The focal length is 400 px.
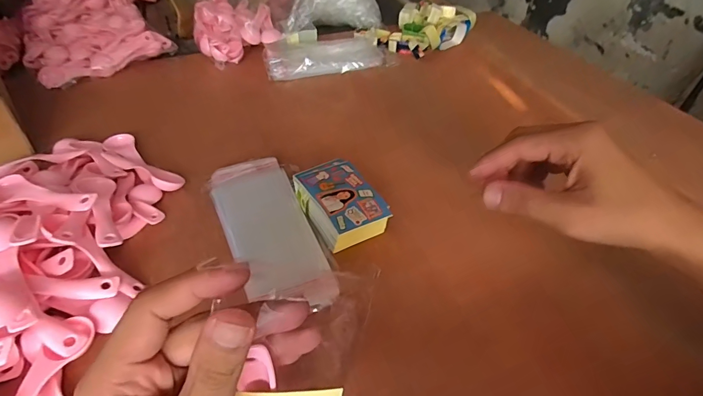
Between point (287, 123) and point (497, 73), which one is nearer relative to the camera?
point (287, 123)

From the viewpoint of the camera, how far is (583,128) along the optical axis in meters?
0.265

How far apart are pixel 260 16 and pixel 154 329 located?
2.376ft

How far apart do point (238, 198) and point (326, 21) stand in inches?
23.09

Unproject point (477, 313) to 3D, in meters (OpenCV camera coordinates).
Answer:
(0.112, 0.103, 0.353)

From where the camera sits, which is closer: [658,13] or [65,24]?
[65,24]

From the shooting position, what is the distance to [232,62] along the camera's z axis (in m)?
0.739

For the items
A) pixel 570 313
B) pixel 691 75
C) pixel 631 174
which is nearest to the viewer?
pixel 631 174

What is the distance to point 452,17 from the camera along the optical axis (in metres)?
0.845

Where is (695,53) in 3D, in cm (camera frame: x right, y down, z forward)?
(86.7, -36.3, 100.4)

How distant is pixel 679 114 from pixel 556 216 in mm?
548

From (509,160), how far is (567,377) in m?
0.176

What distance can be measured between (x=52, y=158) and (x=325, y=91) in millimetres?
393

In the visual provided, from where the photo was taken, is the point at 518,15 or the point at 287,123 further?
the point at 518,15

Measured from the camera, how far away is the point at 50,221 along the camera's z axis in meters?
0.373

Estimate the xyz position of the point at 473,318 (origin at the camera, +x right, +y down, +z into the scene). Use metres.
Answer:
(0.108, 0.106, 0.350)

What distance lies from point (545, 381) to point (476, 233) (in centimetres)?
14.9

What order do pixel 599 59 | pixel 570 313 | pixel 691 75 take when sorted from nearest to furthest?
pixel 570 313
pixel 691 75
pixel 599 59

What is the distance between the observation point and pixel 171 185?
46.6 cm

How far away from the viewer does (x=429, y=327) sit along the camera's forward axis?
0.348 m

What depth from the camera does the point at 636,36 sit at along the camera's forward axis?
1.145m

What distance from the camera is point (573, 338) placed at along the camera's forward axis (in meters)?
0.324

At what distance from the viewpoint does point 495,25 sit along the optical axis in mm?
898
